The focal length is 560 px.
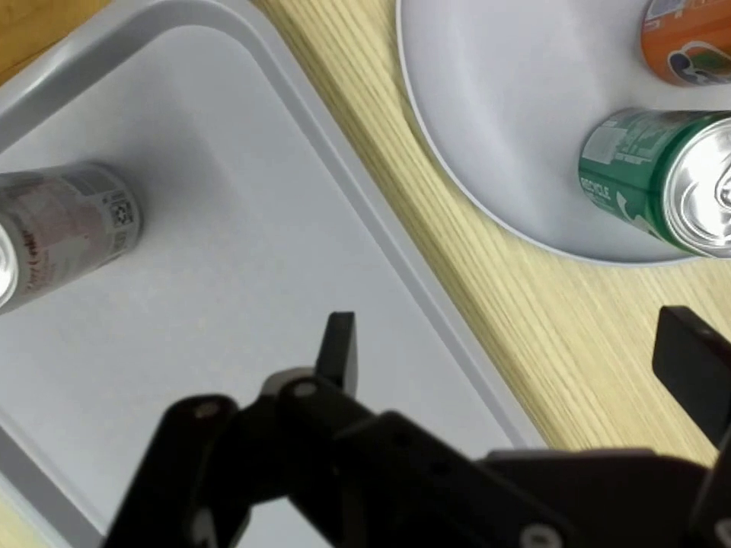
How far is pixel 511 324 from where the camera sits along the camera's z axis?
13.04 inches

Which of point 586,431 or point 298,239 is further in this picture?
point 586,431

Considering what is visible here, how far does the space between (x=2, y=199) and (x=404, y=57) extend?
18.9cm

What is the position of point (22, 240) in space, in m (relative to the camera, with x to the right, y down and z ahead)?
(-0.134, -0.013, 0.227)

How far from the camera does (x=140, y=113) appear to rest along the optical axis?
0.309m

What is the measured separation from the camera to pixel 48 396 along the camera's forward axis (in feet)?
1.184

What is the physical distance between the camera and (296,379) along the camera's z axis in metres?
0.119

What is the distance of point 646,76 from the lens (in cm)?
28.5

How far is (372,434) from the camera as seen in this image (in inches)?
3.62

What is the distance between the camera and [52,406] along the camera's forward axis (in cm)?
36.2

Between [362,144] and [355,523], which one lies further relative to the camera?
[362,144]

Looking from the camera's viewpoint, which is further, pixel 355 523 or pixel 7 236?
pixel 7 236

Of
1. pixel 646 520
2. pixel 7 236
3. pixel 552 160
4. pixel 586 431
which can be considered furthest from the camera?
pixel 586 431

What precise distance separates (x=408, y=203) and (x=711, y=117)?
0.158m

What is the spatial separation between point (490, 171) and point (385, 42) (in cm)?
8.9

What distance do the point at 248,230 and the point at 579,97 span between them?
0.645 ft

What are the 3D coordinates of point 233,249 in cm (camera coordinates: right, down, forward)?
(-7.6, -1.4, 32.6)

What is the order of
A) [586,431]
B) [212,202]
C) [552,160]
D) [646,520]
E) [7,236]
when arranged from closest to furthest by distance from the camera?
1. [646,520]
2. [7,236]
3. [552,160]
4. [212,202]
5. [586,431]

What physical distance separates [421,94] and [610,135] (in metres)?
0.098

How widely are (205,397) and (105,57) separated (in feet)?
0.825

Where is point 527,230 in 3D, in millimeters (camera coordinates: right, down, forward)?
(92, -25, 310)

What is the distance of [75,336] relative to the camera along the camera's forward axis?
13.71 inches

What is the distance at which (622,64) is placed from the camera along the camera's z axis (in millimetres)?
284
